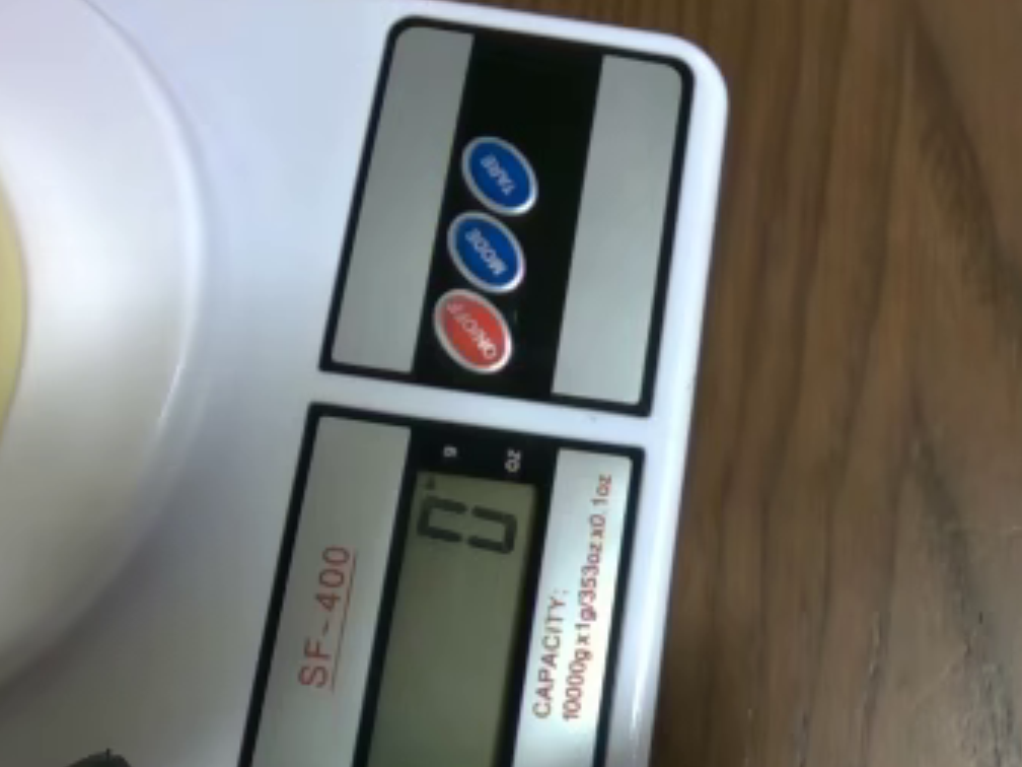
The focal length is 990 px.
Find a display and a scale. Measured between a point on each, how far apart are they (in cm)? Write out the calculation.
Display: pixel (463, 552), depth ≈ 16.1 cm
Scale: pixel (290, 579), depth ≈ 15.9 cm
Offset across the image ≈ 2.8 cm
Depth offset = 16.1 - 15.9 = 0.2 cm
Distance = sqrt(offset across the image^2 + depth offset^2) = sqrt(2.8^2 + 0.2^2) = 2.8 cm
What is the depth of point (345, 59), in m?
0.177
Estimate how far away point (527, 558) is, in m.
0.162
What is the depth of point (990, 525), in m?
0.175
